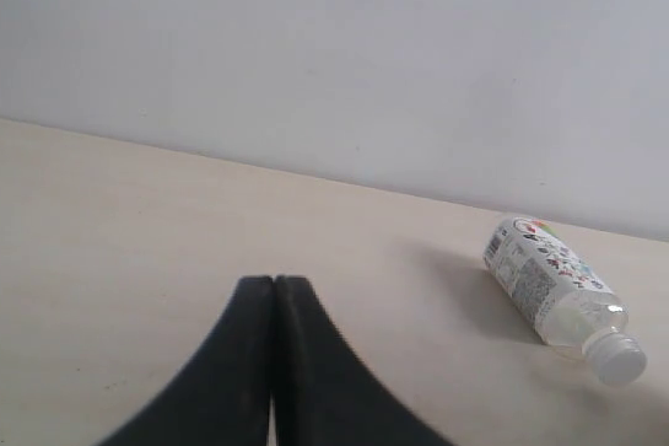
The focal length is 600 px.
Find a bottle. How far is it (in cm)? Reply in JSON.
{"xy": [575, 312], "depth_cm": 48.5}
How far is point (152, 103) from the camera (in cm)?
68.1
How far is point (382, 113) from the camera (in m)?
0.704
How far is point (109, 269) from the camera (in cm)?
46.6
